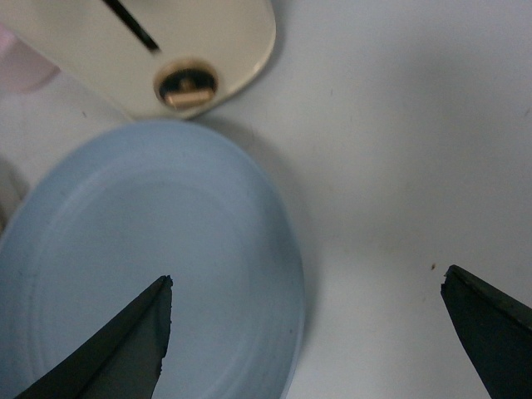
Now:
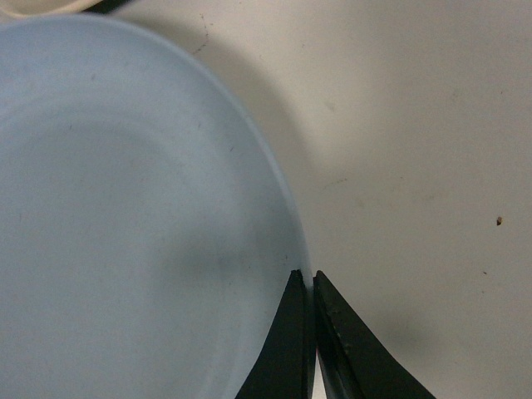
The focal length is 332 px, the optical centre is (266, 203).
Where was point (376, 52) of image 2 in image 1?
[359, 156]
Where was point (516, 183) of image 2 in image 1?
[444, 243]
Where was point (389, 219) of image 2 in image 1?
[364, 262]
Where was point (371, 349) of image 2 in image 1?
on the gripper
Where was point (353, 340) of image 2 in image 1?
on the gripper
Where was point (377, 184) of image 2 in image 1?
[357, 239]
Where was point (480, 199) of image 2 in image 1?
[422, 252]
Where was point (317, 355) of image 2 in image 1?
on the gripper
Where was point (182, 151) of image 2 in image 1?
[234, 212]
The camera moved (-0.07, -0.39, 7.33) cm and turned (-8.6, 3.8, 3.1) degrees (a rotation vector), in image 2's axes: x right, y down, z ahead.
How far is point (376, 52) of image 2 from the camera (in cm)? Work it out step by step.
In image 1: (359, 156)
Lens distortion: small
Corrected for the turn = (359, 156) rotated by (8.6, -3.8, -3.1) degrees = (334, 100)
Shift in y = 100 - 52 = 48 px
Pixels from centre = 100 - 203 = -103 px
Depth = (focal length * move down - pixels from centre * move ahead) / shift = (332 * (-0.39) - (-103) * 7.33) / 48 = (-129.48 - (-754.99)) / 48 = 625.51 / 48 = 13.0 cm
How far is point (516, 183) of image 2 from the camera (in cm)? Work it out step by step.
In image 1: (444, 243)
Lens distortion: small
Corrected for the turn = (444, 243) rotated by (8.6, -3.8, -3.1) degrees = (416, 184)
Shift in x = 416 - 516 = -100 px
Pixels from centre = 416 - 266 = 150 px
Depth = (focal length * move right - pixels from centre * move ahead) / shift = (332 * (-0.07) - 150 * 7.33) / (-100) = (-23.24 - 1099.5) / (-100) = -1122.74 / (-100) = 11.2 cm
